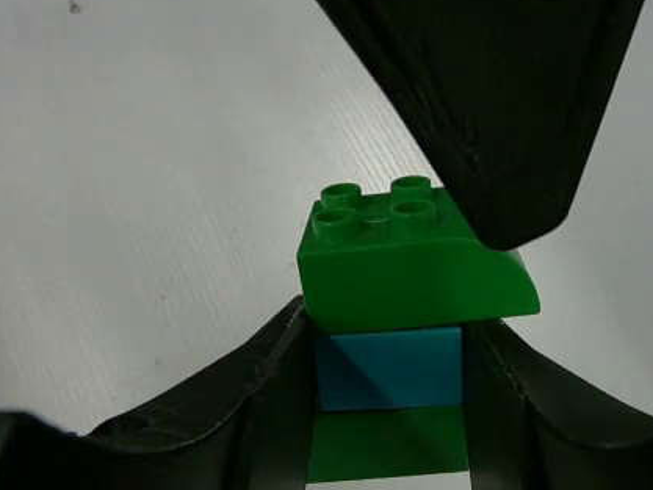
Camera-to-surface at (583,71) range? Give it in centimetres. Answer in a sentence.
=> The range from the camera to the surface at (583,71) is 7.3 cm.
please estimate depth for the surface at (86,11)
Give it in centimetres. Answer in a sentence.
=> The surface at (86,11) sits 42.0 cm from the camera.
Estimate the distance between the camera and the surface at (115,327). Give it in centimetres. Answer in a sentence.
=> The scene depth at the surface at (115,327) is 34.8 cm.
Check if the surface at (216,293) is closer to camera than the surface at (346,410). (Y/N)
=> N
